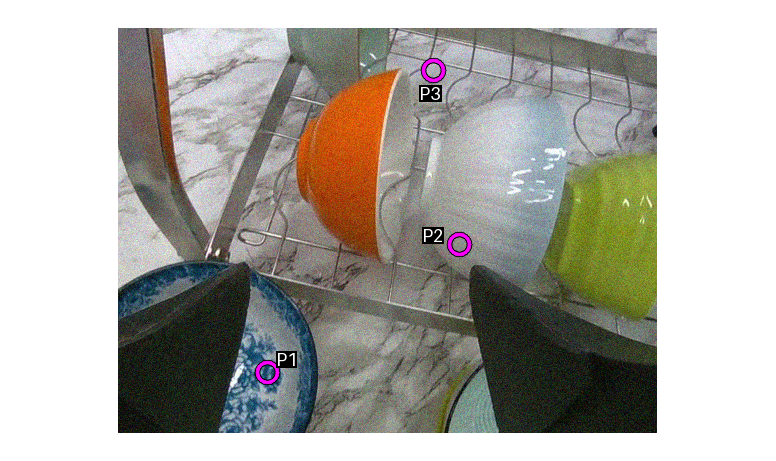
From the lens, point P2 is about 22.9 centimetres away.
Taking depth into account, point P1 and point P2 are 13.1 centimetres apart.
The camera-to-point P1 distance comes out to 22.3 centimetres.
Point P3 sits 42.9 centimetres from the camera.
